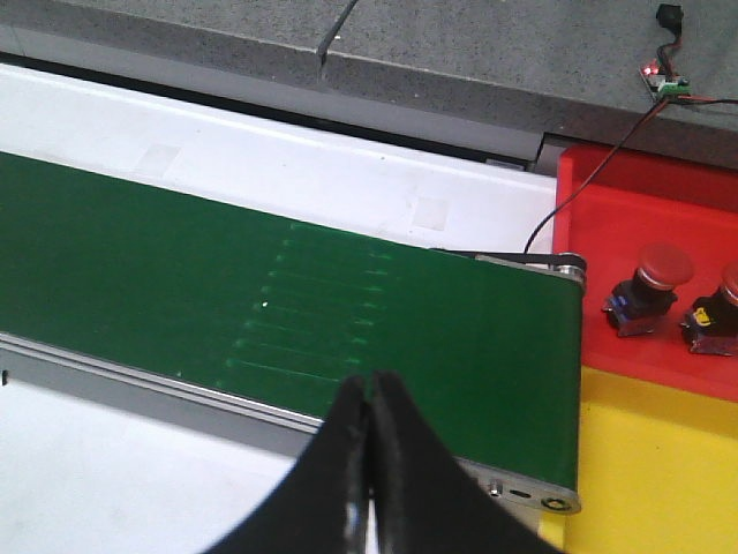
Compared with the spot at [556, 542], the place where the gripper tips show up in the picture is higher.
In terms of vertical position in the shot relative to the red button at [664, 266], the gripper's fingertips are further down.
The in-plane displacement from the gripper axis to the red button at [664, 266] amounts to 8 inches to the right and 3 inches down.
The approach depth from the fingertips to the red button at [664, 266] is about 11 inches.
